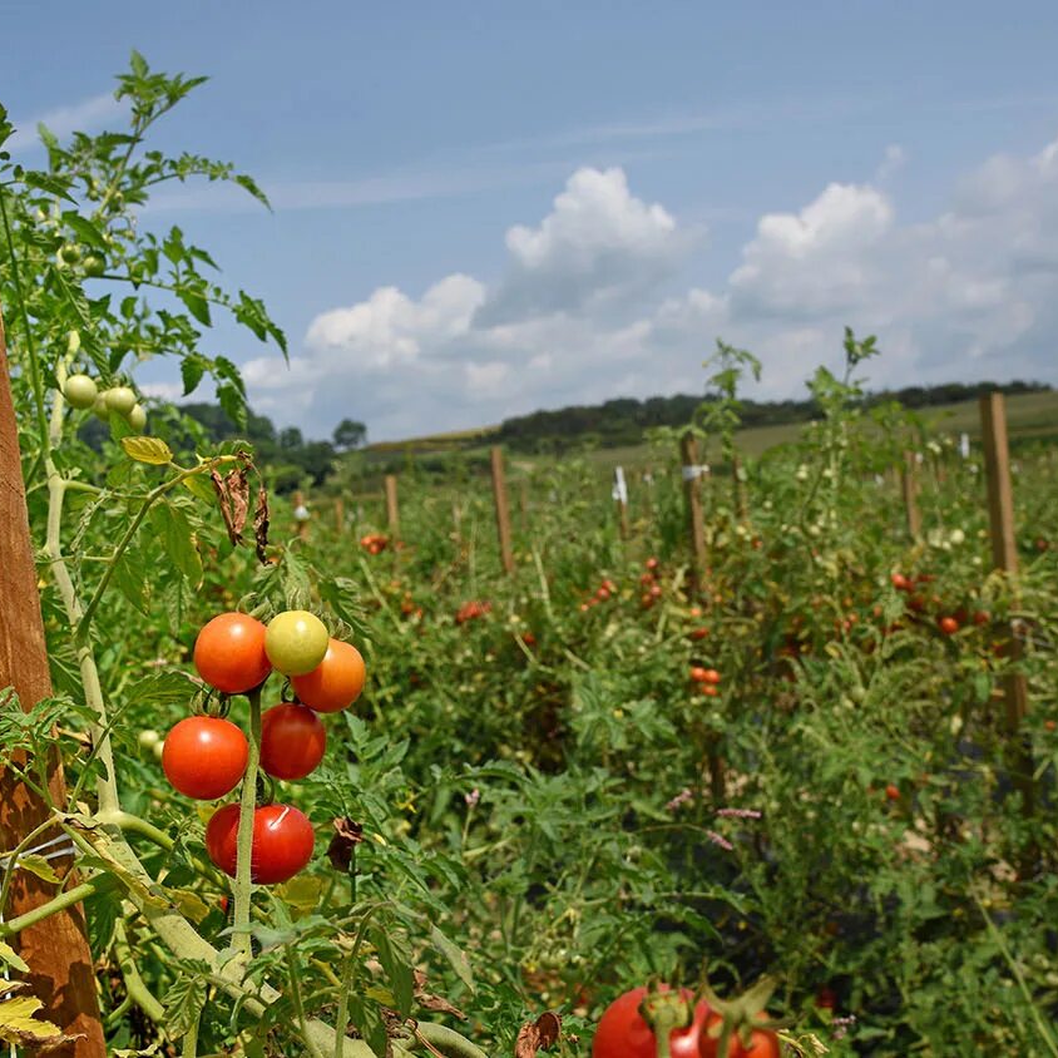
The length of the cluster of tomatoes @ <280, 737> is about 11.2 centimeters.
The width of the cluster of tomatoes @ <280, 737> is 6.2 centimeters.
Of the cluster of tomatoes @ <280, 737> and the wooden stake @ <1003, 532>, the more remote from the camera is the wooden stake.
